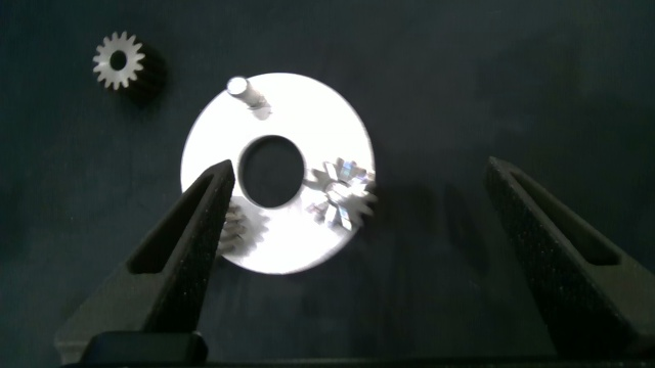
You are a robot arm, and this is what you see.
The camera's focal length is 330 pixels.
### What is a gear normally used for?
A gear is used to pass turning motion from one part of a machine to another.

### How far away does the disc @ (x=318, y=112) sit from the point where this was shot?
About 22.3 cm

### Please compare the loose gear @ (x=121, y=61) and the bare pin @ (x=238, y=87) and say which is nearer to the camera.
The bare pin

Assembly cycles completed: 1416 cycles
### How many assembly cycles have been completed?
1416 cycles have been completed.

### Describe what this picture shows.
A shiny round plate with a central hole holds gears and an upright pin on a dark surface, with another gear lying apart and two dark gripper fingers in the foreground.

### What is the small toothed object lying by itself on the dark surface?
It is a small gear.

